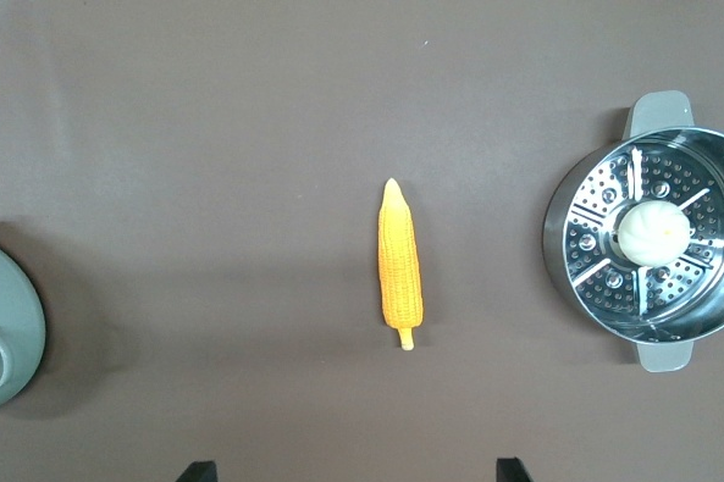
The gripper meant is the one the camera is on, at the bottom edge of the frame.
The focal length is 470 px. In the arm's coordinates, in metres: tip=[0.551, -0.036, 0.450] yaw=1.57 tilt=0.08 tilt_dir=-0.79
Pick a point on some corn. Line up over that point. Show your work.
Corn: at (399, 262)
Spot straight below the gripper: (397, 286)
Gap right in the image ≈ 0.003 m
Gap up in the image ≈ 0.028 m
Image right, in the arm's axes = (cos(yaw), sin(yaw)) = (cos(1.57), sin(1.57)) = (0.001, 1.000)
Image up, in the arm's axes = (-sin(yaw), cos(yaw)) = (-1.000, 0.001)
Move = gap right × image right + gap up × image up = 0.003 × (0.001, 1.000) + 0.028 × (-1.000, 0.001) = (-0.028, 0.003) m
New position = tip + move = (0.551, -0.036) + (-0.028, 0.003) = (0.523, -0.033) m
Distance to move = √((-0.028)² + 0.003²) = 0.028 m
Lined up already (within 0.02 m)? 0.028 ≥ 0.02, so no
